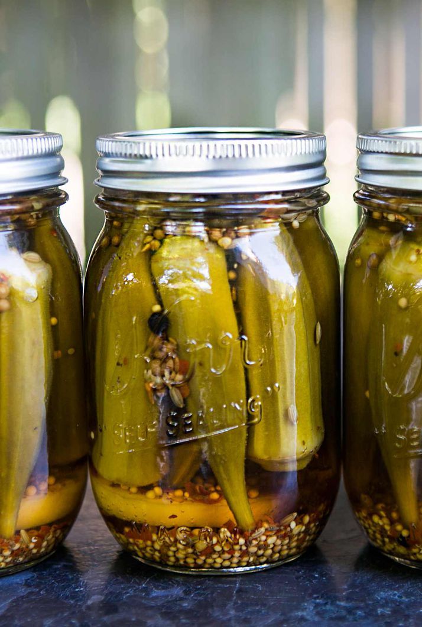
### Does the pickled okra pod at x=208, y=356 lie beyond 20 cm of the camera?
yep

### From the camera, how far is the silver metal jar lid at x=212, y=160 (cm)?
36.5 cm

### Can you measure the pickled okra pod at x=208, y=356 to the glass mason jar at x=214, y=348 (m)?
0.003 m

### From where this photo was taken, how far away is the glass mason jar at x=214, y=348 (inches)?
14.8 in

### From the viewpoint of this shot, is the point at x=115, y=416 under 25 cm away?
nope

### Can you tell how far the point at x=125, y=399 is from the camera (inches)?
15.2 in

